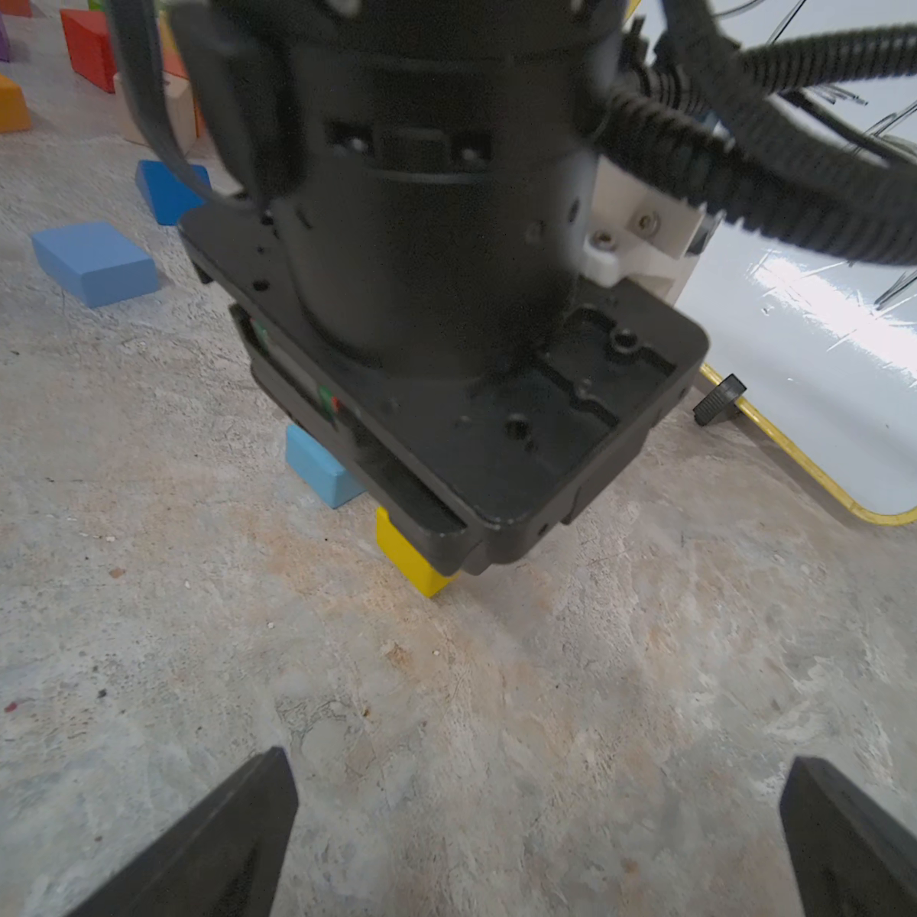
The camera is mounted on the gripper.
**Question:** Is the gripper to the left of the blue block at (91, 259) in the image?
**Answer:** No

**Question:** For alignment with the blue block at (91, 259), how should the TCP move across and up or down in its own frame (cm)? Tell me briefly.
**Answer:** You'd move 19 centimetres to the left and 7 centimetres up.

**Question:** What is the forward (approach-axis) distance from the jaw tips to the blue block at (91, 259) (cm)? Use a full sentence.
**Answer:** Only counting the approach direction, the blue block at (91, 259) is forward of the fingertip plane by 17 centimetres.

